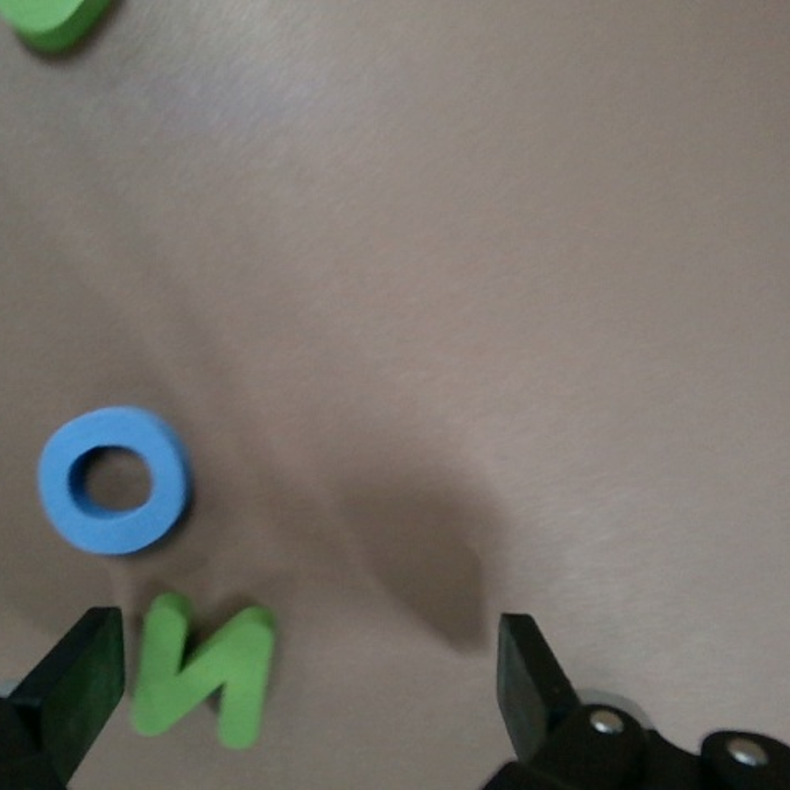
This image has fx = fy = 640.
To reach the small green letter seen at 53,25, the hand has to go left.
